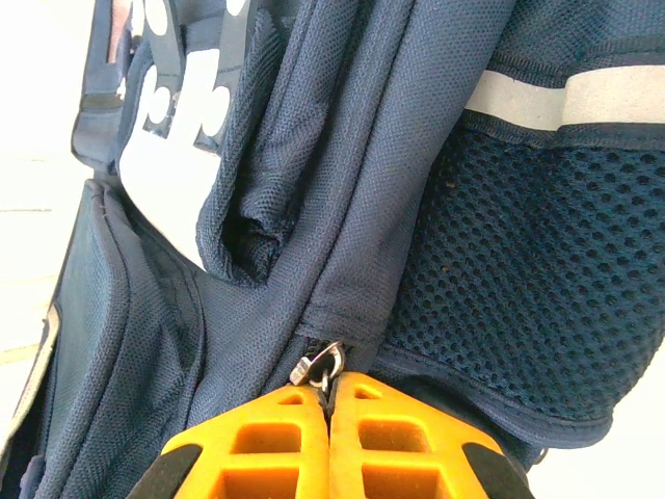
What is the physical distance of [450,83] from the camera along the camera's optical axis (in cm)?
8.2

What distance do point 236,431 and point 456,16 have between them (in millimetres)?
86

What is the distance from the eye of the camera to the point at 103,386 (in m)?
0.109

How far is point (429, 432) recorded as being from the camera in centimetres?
6.6

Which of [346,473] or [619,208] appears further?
[619,208]

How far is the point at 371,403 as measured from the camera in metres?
0.076

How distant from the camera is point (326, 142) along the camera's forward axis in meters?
0.092

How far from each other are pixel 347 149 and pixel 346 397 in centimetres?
5.1

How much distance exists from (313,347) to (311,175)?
1.57 inches

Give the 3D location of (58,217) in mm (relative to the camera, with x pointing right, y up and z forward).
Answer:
(-376, 42, 548)

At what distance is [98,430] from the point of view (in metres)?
0.108

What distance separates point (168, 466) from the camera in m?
0.057

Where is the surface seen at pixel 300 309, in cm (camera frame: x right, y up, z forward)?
(-0.8, -1.4, 9.2)

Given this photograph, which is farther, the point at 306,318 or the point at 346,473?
the point at 306,318

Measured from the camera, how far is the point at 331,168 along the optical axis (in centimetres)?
9.1

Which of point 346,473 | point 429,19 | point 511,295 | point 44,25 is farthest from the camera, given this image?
point 44,25

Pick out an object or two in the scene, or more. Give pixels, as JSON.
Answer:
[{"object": "mesh pocket", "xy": [520, 251]}]

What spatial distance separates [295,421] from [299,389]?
0.49 inches
